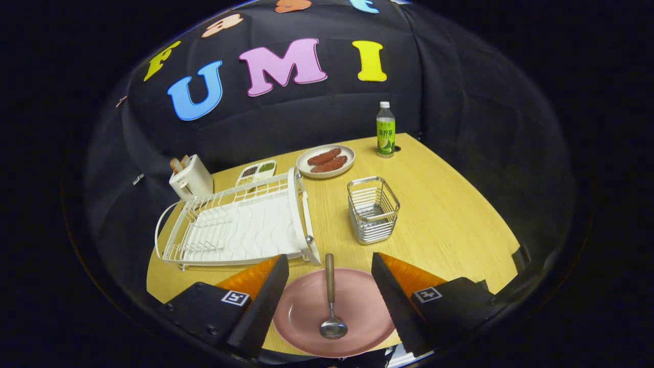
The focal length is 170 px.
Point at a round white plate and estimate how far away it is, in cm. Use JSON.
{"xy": [319, 150], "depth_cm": 58.8}
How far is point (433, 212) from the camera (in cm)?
32.6
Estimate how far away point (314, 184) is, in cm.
46.9
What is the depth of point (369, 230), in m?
0.27
